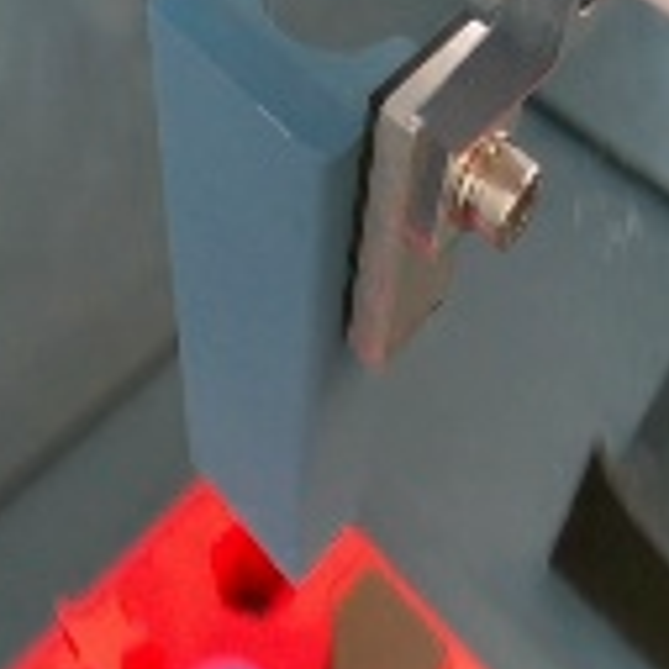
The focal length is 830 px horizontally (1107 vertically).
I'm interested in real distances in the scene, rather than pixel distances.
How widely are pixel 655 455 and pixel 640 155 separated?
182mm

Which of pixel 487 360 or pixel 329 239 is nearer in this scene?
pixel 329 239

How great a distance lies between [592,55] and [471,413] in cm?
23.4

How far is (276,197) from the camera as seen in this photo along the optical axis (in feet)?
0.399

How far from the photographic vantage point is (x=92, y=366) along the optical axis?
44.3cm

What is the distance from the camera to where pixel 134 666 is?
0.281 meters

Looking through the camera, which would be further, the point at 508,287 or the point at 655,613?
the point at 508,287

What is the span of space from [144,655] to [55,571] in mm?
137

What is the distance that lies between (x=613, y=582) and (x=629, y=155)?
258mm

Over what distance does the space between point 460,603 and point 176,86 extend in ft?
1.054

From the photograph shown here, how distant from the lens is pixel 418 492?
17.34 inches

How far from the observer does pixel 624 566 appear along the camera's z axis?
38.7 cm

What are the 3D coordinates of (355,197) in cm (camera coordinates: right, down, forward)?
(0.3, -1.4, 11.9)

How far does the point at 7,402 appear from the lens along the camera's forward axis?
0.416 m

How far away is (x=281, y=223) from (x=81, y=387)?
343mm

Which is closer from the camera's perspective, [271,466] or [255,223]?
[255,223]

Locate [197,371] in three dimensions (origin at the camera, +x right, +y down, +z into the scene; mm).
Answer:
(-29, 6, 171)

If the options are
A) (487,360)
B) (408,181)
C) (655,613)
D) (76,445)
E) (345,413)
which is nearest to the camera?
(408,181)

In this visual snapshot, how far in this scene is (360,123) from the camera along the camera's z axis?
4.50 inches

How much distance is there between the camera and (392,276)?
123mm

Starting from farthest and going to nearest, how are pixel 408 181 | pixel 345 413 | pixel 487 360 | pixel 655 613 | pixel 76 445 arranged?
pixel 487 360, pixel 76 445, pixel 655 613, pixel 345 413, pixel 408 181

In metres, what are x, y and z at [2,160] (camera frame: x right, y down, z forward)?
(-0.172, -0.068, 0.416)

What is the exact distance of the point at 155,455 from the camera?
1.441ft
